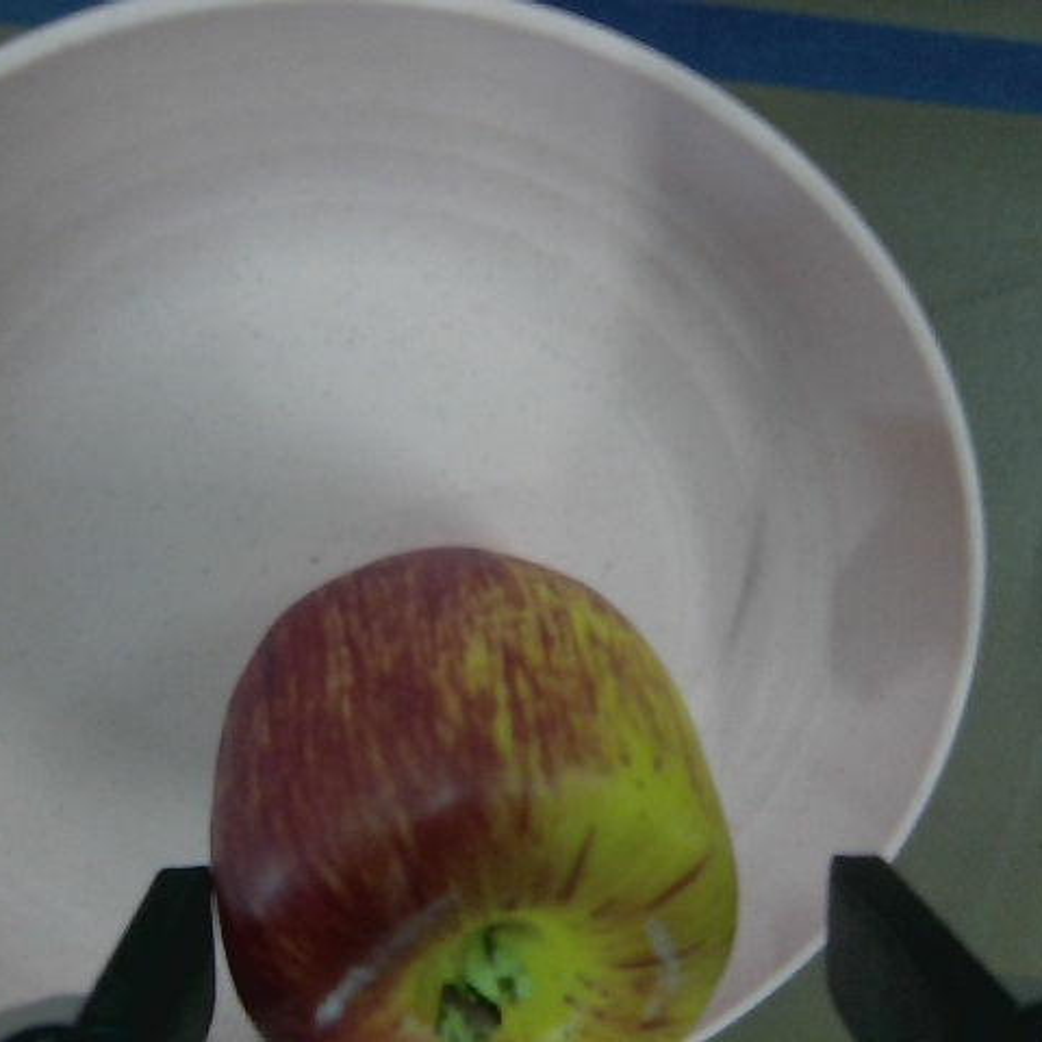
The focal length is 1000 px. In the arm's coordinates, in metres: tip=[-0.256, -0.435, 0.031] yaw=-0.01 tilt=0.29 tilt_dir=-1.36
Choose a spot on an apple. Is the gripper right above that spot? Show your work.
Apple: pixel (474, 845)
Going straight down, the gripper lands at: (489, 775)
Offset right in the image: about -0.009 m
Offset up in the image: about 0.040 m (as if seen from straight overhead; perspective puts the point's pixel below the landing spot)
Image right, in the arm's axes = (cos(yaw), sin(yaw)) = (cos(-0.01), sin(-0.01)) = (1.000, -0.010)
Image up, in the arm's axes = (-sin(yaw), cos(yaw)) = (0.010, 1.000)
Move = offset right * image right + offset up * image up = -0.009 * (1.000, -0.010) + 0.040 * (0.010, 1.000) = (-0.009, 0.040) m
Goal = tip + move = (-0.256, -0.435) + (-0.009, 0.040) = (-0.265, -0.395) m
Length of the move = sqrt((-0.009)^2 + 0.040^2) = 0.041 m
Lined up (within 0.02 m)? 0.041 >= 0.02, so no
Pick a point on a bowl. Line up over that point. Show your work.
Bowl: pixel (198, 309)
Going straight down, the gripper lands at: (489, 775)
Offset right in the image: about -0.044 m
Offset up in the image: about 0.088 m
Image right, in the arm's axes = (cos(yaw), sin(yaw)) = (cos(-0.01), sin(-0.01)) = (1.000, -0.010)
Image up, in the arm's axes = (-sin(yaw), cos(yaw)) = (0.010, 1.000)
Move = offset right * image right + offset up * image up = -0.044 * (1.000, -0.010) + 0.088 * (0.010, 1.000) = (-0.043, 0.088) m
Goal = tip + move = (-0.256, -0.435) + (-0.043, 0.088) = (-0.299, -0.347) m
Length of the move = sqrt((-0.043)^2 + 0.088^2) = 0.098 m
Lined up already (within 0.02 m)? 0.098 >= 0.02, so no
